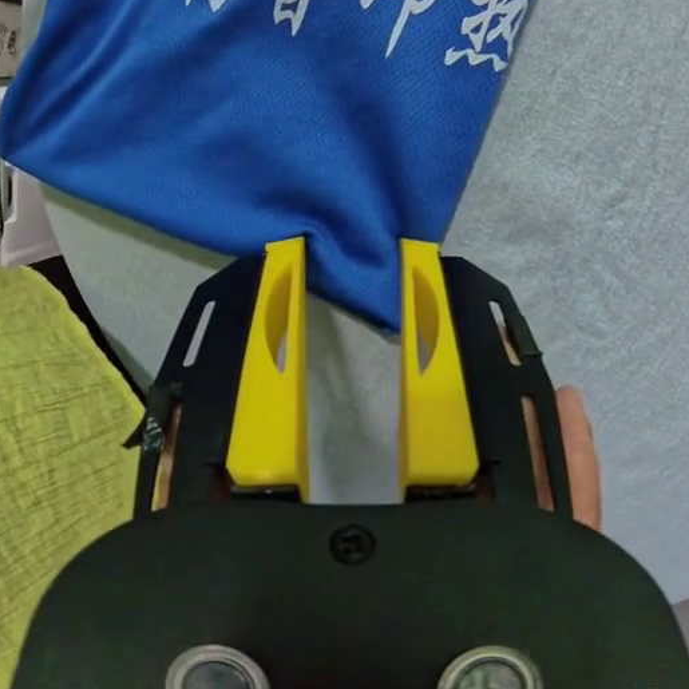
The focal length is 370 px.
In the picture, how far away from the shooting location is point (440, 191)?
0.193 metres

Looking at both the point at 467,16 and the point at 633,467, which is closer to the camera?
the point at 467,16

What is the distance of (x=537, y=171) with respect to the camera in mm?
183

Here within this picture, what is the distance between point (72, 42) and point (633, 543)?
68.4 centimetres

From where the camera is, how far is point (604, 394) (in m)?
0.231

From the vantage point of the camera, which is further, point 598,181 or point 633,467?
point 633,467

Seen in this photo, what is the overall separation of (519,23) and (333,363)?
24.8cm

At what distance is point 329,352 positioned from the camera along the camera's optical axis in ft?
0.877

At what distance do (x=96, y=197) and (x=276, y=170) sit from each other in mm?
160

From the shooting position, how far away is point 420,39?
155 mm

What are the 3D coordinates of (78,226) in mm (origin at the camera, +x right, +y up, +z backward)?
(-256, 98, -293)

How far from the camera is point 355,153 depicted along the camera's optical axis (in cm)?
19.4

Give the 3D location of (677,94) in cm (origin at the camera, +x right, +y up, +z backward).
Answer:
(20.4, 13.8, -13.3)

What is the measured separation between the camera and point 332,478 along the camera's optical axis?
0.324 meters

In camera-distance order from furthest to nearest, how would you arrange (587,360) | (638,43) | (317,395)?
(317,395), (587,360), (638,43)

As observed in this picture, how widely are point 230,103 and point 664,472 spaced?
17.38 inches

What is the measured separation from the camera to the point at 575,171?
0.176 m

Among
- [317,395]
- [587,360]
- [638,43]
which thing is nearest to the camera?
[638,43]

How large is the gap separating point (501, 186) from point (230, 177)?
170 millimetres

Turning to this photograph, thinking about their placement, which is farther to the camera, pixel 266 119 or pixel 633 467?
pixel 633 467

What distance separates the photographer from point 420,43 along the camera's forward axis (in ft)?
0.513

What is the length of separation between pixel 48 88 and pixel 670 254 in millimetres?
496

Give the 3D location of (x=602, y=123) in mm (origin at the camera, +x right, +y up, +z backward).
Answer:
(152, 120, -159)
